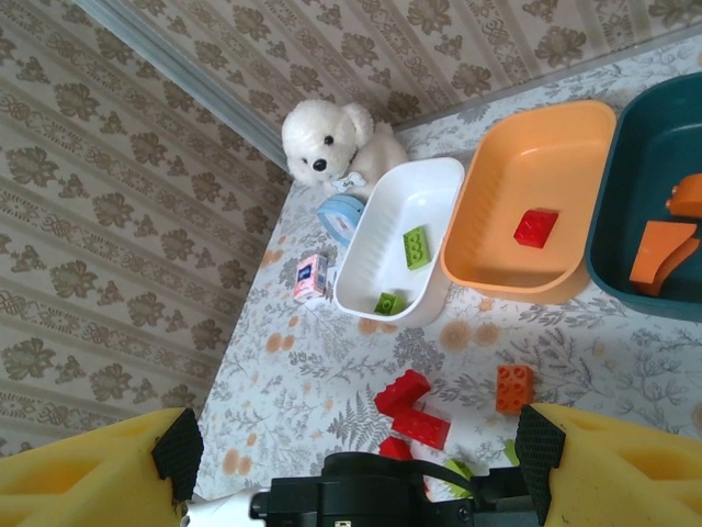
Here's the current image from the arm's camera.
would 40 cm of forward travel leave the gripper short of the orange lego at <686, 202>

no

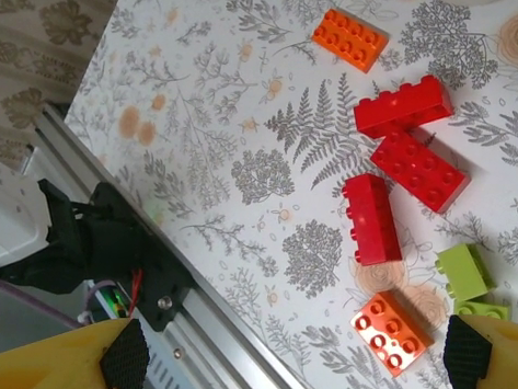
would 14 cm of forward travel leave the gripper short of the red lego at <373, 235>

yes

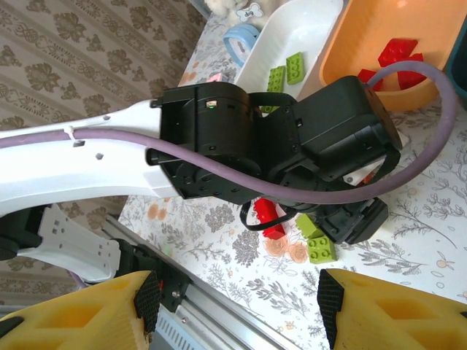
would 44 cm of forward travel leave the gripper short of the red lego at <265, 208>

no

